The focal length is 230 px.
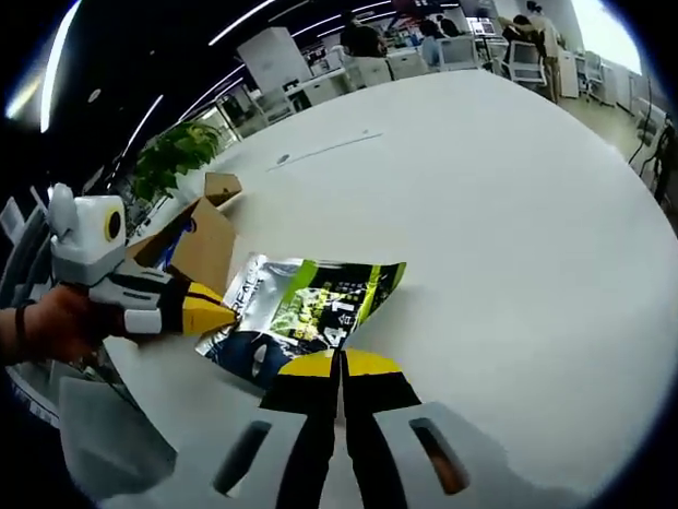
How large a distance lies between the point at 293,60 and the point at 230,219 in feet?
17.935

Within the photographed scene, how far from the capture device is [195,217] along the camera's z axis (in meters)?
0.276

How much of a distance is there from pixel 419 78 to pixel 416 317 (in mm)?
915

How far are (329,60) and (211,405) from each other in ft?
18.449

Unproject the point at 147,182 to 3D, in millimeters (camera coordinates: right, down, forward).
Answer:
(-656, -240, 557)

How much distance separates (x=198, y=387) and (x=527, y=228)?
387 millimetres

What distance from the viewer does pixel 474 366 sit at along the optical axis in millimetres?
123

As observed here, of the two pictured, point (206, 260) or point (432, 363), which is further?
point (206, 260)

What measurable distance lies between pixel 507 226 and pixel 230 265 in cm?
35.2

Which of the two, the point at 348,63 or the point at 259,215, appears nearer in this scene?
the point at 259,215

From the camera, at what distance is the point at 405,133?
0.363m

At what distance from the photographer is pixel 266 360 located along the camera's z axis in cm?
15.4

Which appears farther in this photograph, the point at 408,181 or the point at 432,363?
the point at 408,181

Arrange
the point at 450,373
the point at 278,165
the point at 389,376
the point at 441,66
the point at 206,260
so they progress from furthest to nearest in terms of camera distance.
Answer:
1. the point at 441,66
2. the point at 278,165
3. the point at 206,260
4. the point at 450,373
5. the point at 389,376

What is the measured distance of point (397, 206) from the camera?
251 millimetres

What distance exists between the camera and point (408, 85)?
23.95 inches

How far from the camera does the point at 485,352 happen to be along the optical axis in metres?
0.126

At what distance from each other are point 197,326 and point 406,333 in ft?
0.539

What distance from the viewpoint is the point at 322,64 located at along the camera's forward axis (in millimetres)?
3816

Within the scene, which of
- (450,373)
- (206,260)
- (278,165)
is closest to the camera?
(450,373)

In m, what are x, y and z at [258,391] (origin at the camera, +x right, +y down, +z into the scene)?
(-0.073, 0.125, 0.173)

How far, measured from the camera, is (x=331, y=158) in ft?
1.325

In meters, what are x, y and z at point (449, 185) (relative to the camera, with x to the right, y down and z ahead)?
(0.130, -0.081, 0.240)
